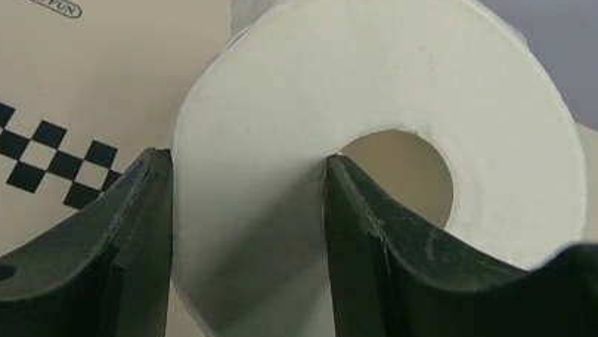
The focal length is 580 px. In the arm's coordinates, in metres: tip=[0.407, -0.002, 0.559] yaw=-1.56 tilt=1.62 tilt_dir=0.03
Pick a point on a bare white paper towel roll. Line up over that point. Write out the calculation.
Bare white paper towel roll: at (276, 87)
Spot straight below the gripper: (249, 161)
Gap right in the image ≈ -0.002 m
Gap up in the image ≈ 0.006 m
Image right, in the arm's axes = (cos(yaw), sin(yaw)) = (cos(-1.56), sin(-1.56)) = (0.011, -1.000)
Image up, in the arm's axes = (-sin(yaw), cos(yaw)) = (1.000, 0.011)
Move = gap right × image right + gap up × image up = -0.002 × (0.011, -1.000) + 0.006 × (1.000, 0.011) = (0.006, 0.002) m
Goal = tip + move = (0.407, -0.002) + (0.006, 0.002) = (0.413, 0.000) m
Distance to move = √(0.006² + 0.002²) = 0.006 m
Already lined up (within 0.02 m)? 0.006 < 0.02, so yes
